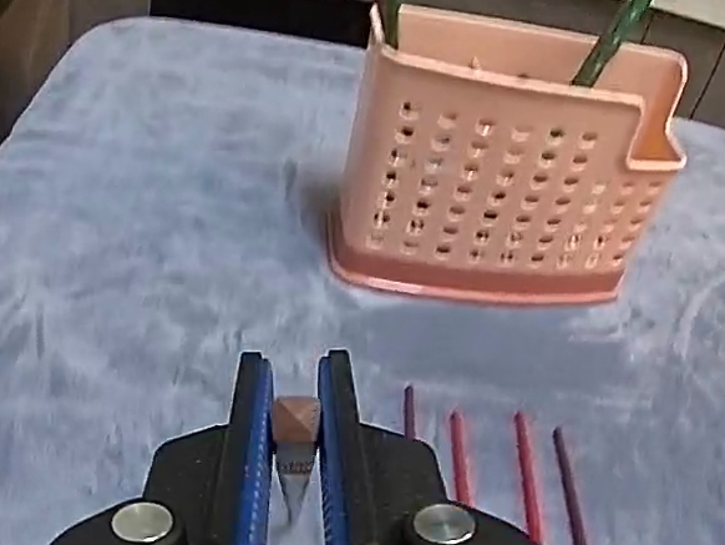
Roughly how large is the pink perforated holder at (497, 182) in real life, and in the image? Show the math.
Real span ≈ 16.0 cm
Opposite edges: (487, 302), (539, 26)
Apparent span = √((539 − 487)² + (302 − 26)²) = 281 px
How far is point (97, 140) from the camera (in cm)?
49.9
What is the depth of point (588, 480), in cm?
34.4
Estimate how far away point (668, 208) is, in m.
0.54
